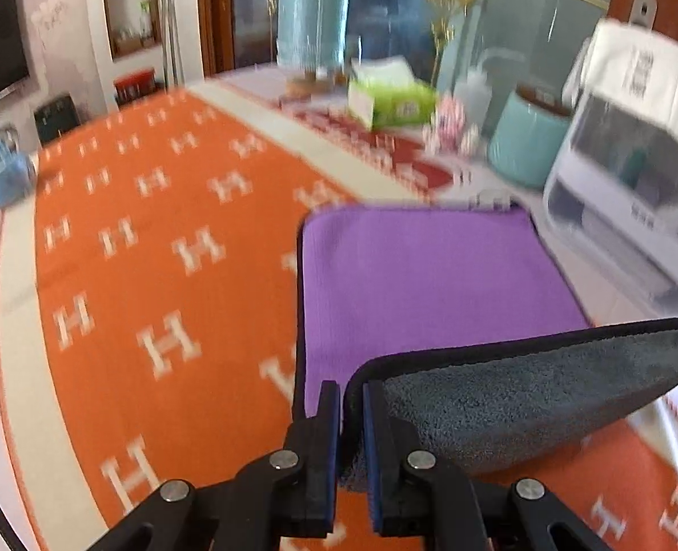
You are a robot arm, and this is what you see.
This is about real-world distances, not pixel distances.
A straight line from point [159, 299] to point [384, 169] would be 12.7 inches long.
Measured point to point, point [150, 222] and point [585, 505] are 20.2 inches apart.
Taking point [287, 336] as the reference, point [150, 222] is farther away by 3.5 inches.
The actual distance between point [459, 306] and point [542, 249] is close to 6.3 inches.
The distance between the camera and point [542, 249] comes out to 14.4 inches.
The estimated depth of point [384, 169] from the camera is 18.1 inches.
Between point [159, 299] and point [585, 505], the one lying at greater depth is point [159, 299].
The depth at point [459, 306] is 11.8 inches.
